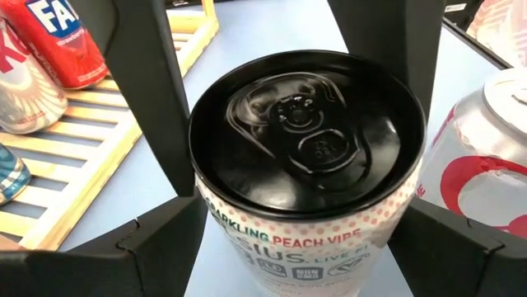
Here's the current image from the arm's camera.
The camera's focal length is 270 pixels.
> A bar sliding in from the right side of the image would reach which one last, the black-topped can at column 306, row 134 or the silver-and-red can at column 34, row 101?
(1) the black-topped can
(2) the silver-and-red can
2
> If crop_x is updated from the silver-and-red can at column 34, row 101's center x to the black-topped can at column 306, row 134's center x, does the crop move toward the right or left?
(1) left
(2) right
2
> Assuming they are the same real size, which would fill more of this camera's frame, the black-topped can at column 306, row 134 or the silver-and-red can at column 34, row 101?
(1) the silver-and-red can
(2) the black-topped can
2
